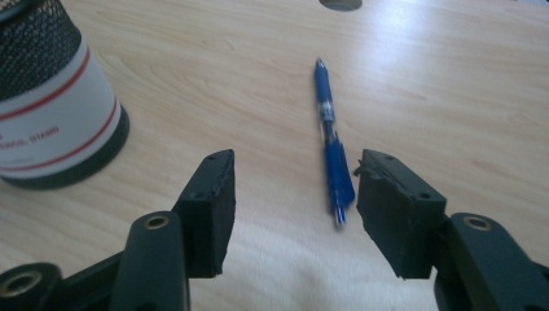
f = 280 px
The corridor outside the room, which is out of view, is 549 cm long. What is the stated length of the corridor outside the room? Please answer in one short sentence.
The corridor is stated to be 549 cm long.
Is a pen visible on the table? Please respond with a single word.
Yes
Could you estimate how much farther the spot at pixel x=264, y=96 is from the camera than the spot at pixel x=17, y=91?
The spot at pixel x=264, y=96 is 3.9 inches farther back.
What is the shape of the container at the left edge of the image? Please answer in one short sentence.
The container is cylindrical.
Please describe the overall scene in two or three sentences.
The photograph shows a light wood-grain tabletop on which a blue pen is lying. A dark mesh container with a white label bearing red stripes stands at the left edge. Two black gripper fingers extend into view from the lower part of the image.
